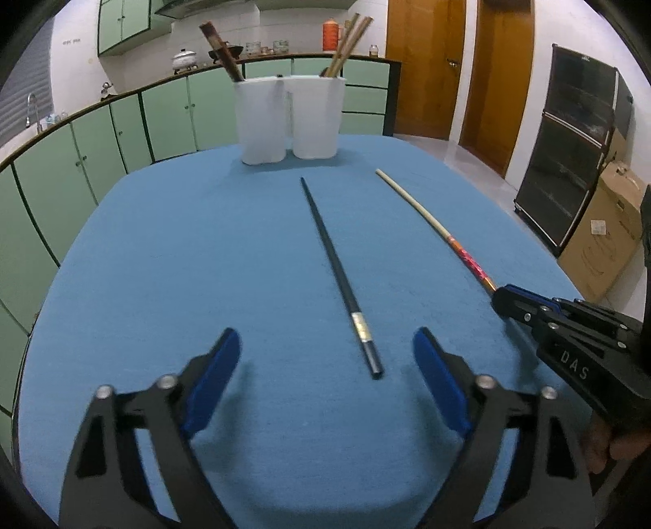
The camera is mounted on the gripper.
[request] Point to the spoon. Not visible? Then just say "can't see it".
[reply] can't see it
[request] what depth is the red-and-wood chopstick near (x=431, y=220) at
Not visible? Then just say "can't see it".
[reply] Roughly 229 millimetres
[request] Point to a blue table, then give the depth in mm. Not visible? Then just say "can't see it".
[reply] (x=163, y=265), 182 millimetres
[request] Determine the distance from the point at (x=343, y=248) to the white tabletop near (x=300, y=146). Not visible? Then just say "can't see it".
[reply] can't see it
